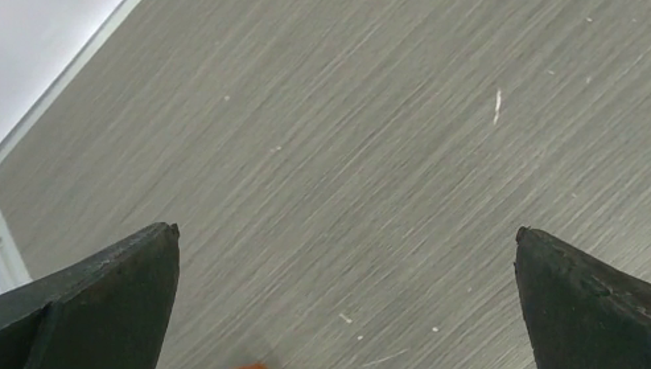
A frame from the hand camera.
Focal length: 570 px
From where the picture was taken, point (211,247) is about 48.2 cm away.
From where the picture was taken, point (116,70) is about 56.2 cm away.
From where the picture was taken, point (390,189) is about 41.9 cm away.
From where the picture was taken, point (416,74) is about 42.2 cm away.
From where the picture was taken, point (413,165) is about 41.3 cm away.
